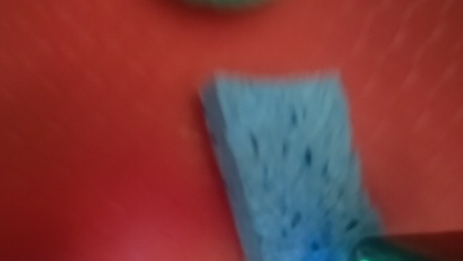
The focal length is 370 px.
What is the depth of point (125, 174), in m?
0.09
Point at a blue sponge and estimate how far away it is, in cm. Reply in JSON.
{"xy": [286, 159], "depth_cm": 7.1}
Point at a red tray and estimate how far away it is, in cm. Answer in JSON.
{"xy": [21, 16], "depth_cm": 9.4}
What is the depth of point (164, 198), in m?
0.09
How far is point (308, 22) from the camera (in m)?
0.09
